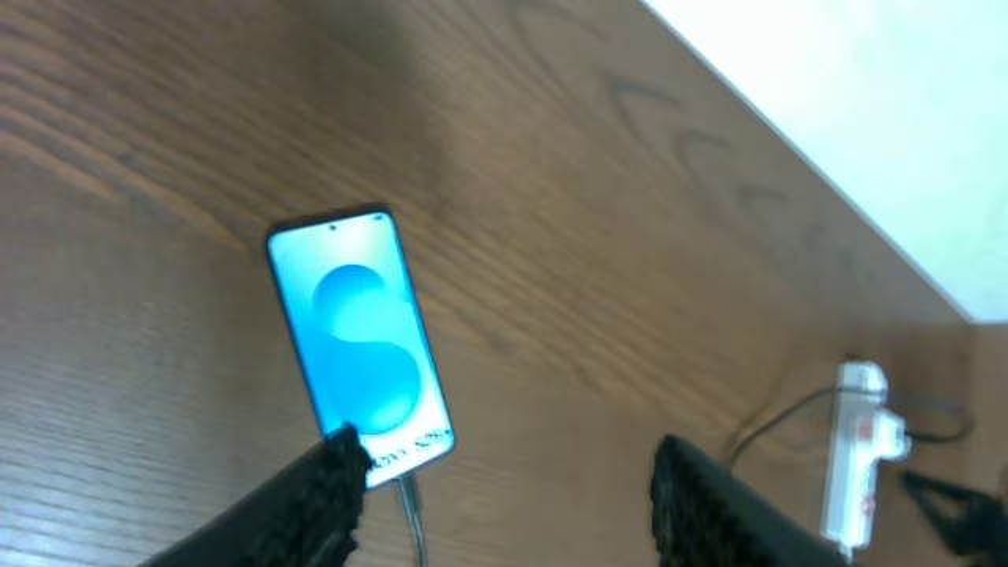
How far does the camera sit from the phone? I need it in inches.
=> 11.6 in
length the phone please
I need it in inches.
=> 6.3 in
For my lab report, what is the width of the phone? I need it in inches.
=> 2.9 in
